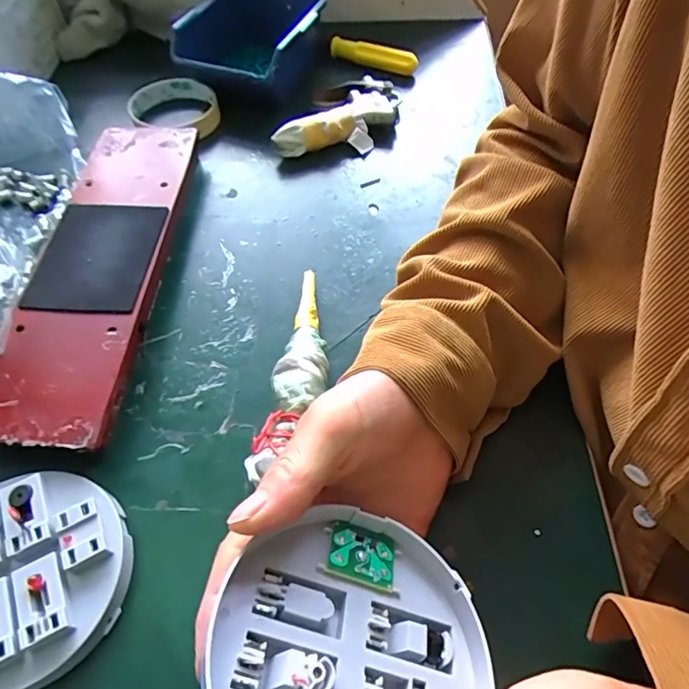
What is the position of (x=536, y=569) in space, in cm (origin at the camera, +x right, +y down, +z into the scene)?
(11.8, 13.8, 30.7)

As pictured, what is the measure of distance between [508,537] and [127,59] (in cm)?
62.1

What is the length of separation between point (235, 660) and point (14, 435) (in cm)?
19.2

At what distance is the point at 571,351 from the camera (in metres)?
0.295

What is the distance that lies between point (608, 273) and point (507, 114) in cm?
14.0

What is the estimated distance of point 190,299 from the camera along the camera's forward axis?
364 mm

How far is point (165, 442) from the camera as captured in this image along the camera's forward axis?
304 millimetres

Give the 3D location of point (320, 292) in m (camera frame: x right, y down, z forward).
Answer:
(-0.017, -0.038, 0.362)

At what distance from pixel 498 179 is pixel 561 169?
0.129 ft

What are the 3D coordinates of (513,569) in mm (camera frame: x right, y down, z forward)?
(105, 139, 310)

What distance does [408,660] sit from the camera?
19.1cm

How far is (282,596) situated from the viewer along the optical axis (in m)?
0.192

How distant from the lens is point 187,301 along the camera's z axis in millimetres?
363

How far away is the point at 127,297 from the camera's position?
1.093ft

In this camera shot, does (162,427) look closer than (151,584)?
No

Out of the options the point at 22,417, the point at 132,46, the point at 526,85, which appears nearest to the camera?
the point at 22,417

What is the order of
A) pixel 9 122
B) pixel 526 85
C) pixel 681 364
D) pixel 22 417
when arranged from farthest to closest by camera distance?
pixel 9 122, pixel 526 85, pixel 22 417, pixel 681 364

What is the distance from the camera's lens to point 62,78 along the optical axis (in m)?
0.530

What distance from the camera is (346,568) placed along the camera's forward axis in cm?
20.8

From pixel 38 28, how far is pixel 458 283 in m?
0.515

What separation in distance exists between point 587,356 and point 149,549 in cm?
26.8

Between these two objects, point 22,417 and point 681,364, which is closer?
point 681,364

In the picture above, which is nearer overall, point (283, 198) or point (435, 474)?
point (435, 474)
